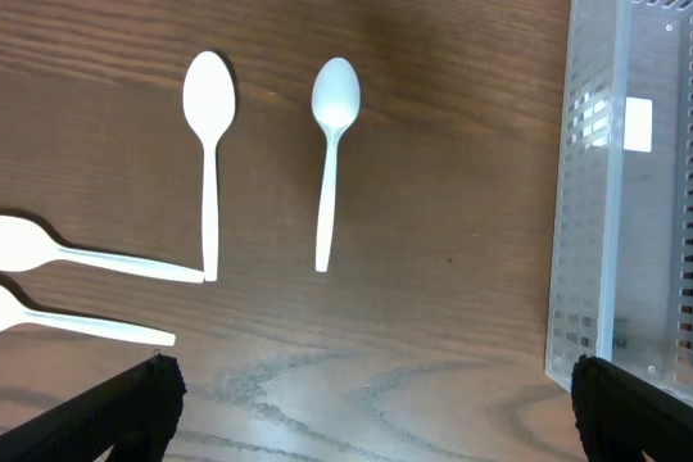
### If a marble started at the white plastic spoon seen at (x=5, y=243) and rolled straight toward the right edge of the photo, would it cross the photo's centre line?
Yes

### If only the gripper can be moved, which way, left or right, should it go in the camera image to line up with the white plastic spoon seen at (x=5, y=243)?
Left

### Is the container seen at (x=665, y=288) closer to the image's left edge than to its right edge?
No

